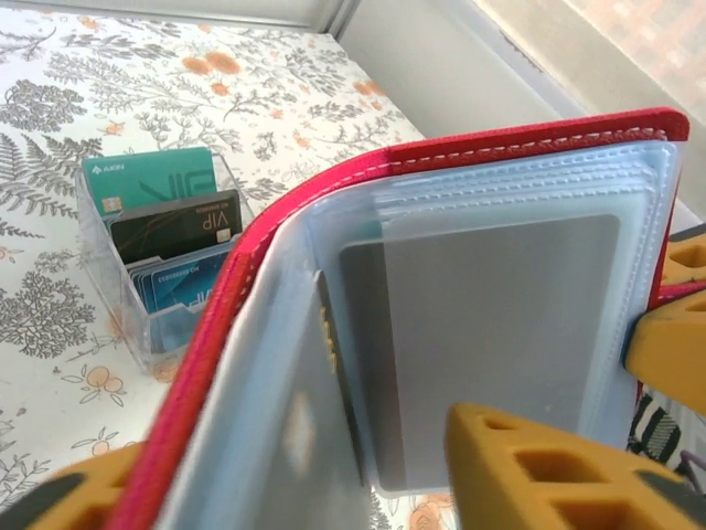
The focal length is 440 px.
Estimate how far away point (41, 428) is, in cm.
23.1
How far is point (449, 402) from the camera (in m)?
0.110
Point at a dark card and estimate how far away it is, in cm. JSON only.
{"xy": [166, 231], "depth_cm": 27.6}
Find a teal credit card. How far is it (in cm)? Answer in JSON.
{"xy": [143, 179], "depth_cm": 28.1}
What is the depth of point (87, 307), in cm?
27.9
